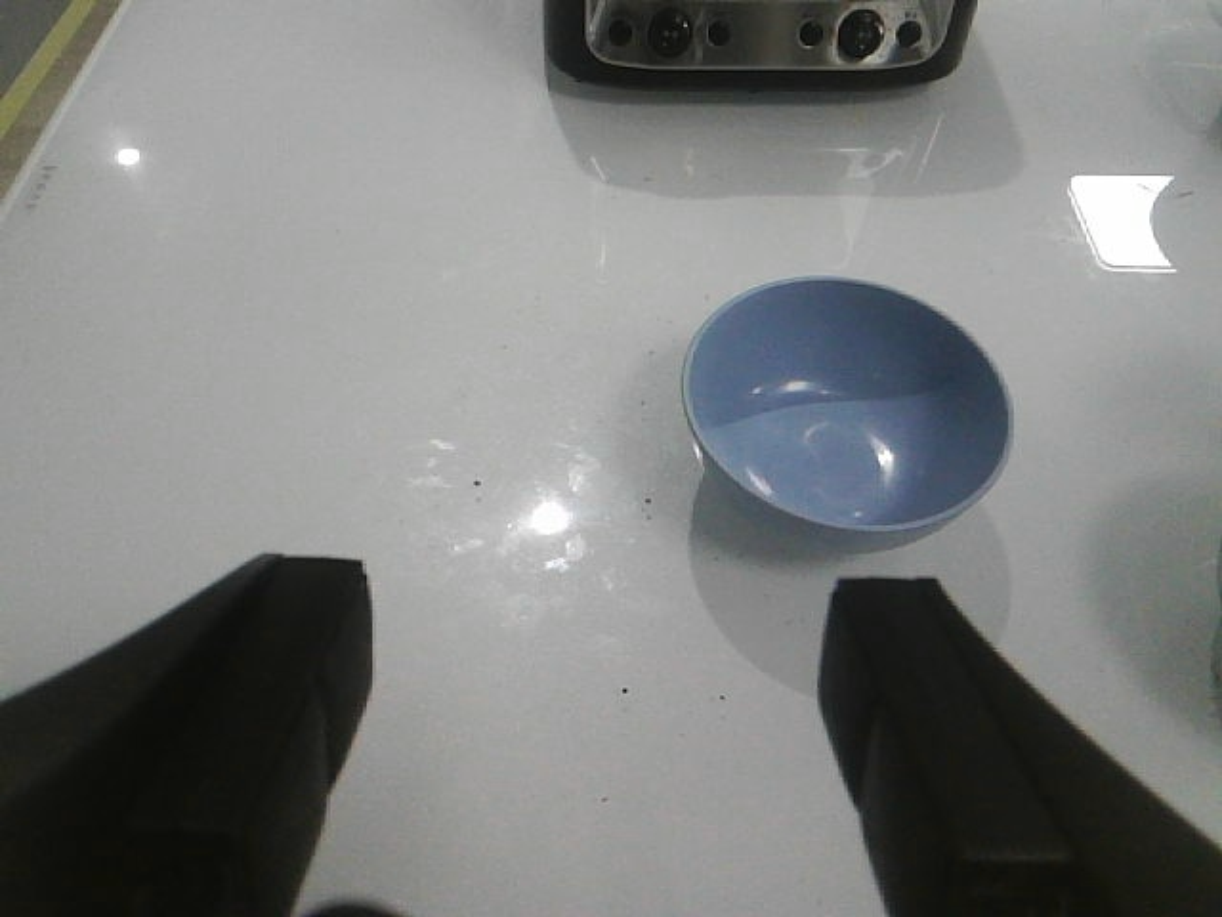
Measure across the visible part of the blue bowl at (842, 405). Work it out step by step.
True size ≈ 13.2 cm
Opposite edges: (691, 344), (996, 476)
Apparent size = √((996 - 691)² + (476 - 344)²) = 332 px
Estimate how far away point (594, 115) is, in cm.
59.9
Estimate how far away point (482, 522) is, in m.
0.41
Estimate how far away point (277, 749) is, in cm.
8.1
